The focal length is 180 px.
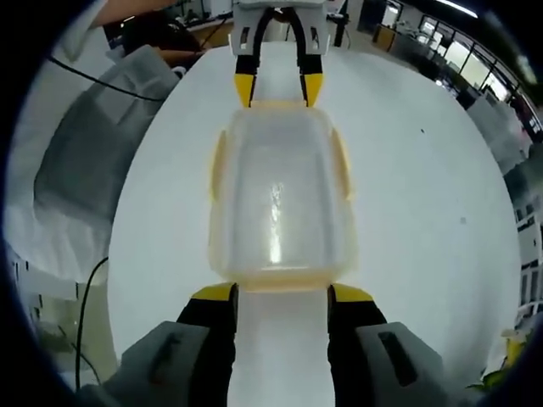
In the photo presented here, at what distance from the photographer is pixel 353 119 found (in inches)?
10.60

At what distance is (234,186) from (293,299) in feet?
0.448

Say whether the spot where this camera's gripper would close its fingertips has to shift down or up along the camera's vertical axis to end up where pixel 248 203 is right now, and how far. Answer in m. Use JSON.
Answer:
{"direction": "up", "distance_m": 0.059}

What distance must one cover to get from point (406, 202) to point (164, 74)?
0.597m

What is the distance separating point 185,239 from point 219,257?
0.172ft

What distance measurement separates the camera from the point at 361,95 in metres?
0.307

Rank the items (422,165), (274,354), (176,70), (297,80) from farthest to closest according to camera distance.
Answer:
(176,70), (297,80), (422,165), (274,354)

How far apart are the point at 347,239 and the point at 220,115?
27.5 centimetres

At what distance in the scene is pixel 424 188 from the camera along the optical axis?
0.219 m

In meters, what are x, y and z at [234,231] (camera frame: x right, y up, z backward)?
(-0.043, -0.025, -0.175)

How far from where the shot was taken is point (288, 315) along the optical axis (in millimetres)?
161

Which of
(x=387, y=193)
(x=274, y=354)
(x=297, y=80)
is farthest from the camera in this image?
(x=297, y=80)

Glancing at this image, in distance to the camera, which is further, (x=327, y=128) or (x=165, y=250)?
(x=327, y=128)

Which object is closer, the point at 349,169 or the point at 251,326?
the point at 251,326

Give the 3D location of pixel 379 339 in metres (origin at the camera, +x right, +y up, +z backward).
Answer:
(0.038, -0.050, -0.045)

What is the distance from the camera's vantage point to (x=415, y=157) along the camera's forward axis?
0.243 m

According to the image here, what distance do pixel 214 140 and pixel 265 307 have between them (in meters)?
0.237

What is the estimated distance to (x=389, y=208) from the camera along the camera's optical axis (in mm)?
206

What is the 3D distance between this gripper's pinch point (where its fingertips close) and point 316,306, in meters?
0.068

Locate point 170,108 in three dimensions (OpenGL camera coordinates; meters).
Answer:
(-0.230, 0.212, -0.294)

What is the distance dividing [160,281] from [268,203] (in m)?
0.163

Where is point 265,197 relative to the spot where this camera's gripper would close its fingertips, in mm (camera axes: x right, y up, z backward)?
(-25, 65, -60)

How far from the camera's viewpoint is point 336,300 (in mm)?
85

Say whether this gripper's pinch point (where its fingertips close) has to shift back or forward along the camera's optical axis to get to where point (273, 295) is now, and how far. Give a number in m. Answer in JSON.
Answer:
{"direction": "forward", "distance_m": 0.042}

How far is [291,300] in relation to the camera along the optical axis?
6.60 inches

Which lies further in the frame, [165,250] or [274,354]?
[165,250]

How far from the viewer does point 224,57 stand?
39.8cm
